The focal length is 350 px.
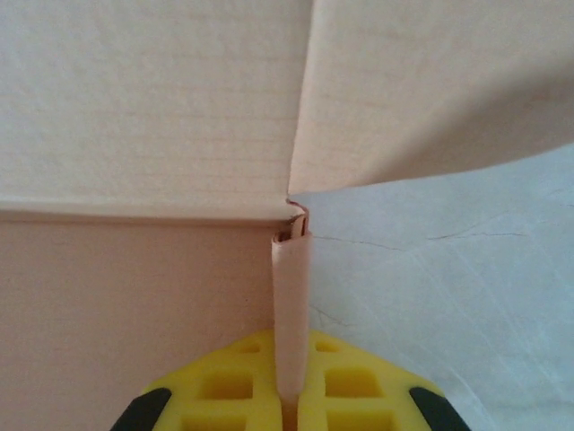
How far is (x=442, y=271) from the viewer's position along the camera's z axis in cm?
10.7

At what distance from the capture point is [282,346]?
0.07 meters

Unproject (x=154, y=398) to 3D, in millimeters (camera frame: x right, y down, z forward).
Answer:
(-22, 31, 61)

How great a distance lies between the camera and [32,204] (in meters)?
0.10

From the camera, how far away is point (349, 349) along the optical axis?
77 mm

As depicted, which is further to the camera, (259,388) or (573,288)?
(573,288)

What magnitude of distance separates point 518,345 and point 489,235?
3.6 centimetres

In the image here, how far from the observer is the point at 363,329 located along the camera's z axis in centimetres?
10.6

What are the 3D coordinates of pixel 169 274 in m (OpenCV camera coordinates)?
(-0.034, 0.017, 0.105)

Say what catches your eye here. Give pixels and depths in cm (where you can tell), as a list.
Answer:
- upright wall (143, 99)
- floor panel (134, 314): 10.6 cm

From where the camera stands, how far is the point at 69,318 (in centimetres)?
10.7

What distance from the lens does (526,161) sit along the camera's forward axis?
108mm

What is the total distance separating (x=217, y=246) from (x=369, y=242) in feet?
0.15

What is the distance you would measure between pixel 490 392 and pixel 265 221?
8.9 cm

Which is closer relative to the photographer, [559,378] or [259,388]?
[259,388]

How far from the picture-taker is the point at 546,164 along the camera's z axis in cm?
10.8

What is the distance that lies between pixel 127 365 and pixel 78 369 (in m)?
0.02
